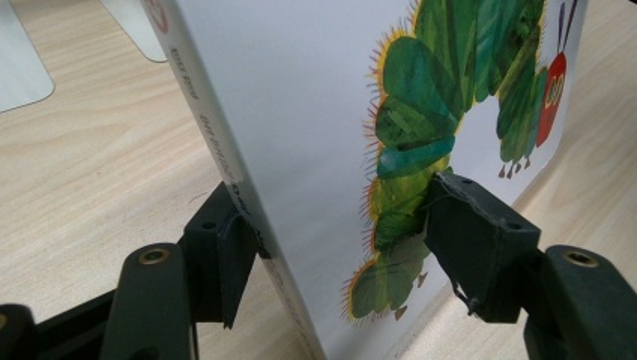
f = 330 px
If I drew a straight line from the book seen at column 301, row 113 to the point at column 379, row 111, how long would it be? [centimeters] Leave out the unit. 2.1
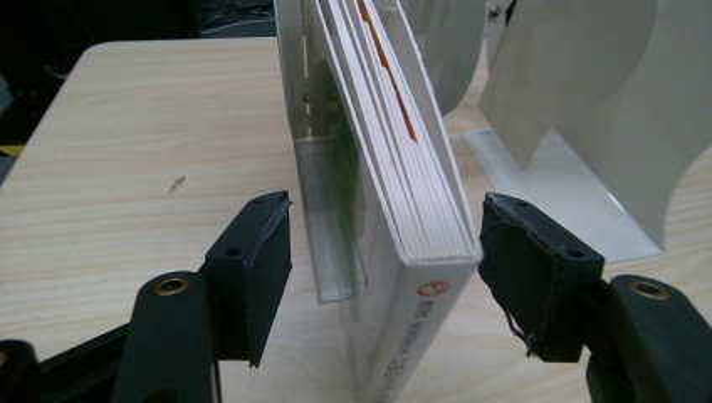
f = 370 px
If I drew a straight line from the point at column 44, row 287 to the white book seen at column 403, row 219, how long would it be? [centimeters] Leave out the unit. 21.6
